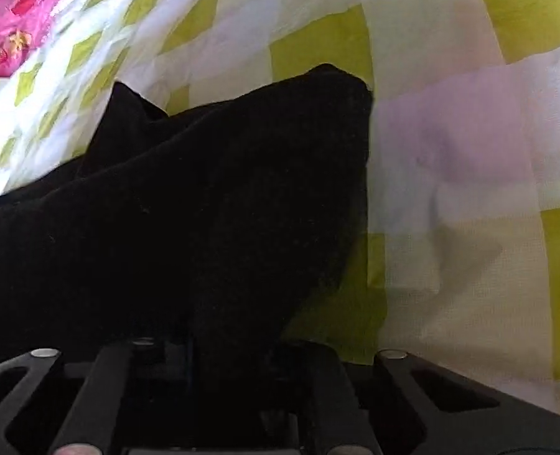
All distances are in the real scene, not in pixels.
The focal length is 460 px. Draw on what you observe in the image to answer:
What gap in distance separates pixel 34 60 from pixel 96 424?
620 millimetres

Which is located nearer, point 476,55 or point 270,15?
point 476,55

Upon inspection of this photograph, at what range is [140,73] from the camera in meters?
0.316

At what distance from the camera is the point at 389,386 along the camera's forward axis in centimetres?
8.1

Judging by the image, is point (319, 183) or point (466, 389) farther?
point (319, 183)

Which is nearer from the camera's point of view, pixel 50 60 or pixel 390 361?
pixel 390 361

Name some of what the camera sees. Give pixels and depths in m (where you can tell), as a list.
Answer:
- check quilt (488, 41): 0.150 m
- black pants (183, 208)

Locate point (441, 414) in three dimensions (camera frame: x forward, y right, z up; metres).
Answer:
(0.067, 0.027, -0.030)

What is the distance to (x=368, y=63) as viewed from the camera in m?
0.181

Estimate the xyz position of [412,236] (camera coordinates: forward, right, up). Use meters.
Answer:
(0.139, 0.041, -0.003)

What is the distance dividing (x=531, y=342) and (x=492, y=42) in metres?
0.106

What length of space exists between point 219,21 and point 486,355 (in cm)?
25.3

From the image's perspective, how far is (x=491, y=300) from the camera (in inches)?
4.60

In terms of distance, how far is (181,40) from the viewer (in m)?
0.300

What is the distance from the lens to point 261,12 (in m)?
0.250

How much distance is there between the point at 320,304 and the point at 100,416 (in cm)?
9.3

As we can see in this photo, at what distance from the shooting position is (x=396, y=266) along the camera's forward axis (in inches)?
5.46

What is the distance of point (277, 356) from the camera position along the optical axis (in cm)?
9.9
